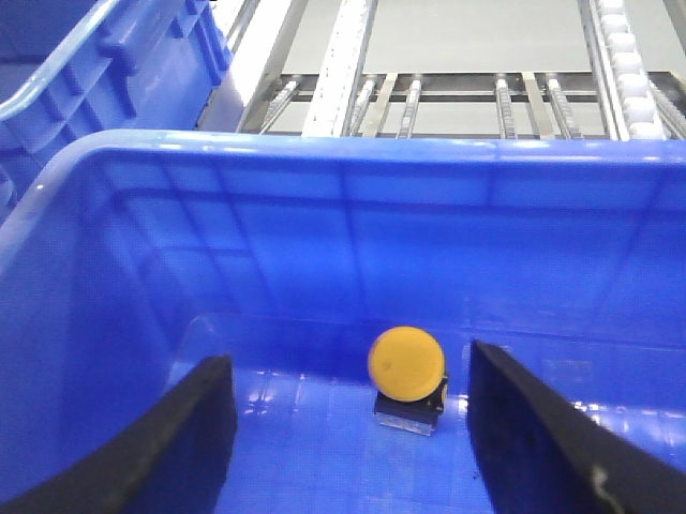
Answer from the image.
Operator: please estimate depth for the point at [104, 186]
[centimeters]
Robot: 28
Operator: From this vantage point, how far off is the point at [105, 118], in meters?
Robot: 0.38
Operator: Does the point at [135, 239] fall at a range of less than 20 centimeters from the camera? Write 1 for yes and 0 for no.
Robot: 0
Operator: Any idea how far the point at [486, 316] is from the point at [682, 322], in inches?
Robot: 4
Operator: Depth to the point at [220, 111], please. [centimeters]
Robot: 53
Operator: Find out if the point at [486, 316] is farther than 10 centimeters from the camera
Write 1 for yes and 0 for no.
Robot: 1
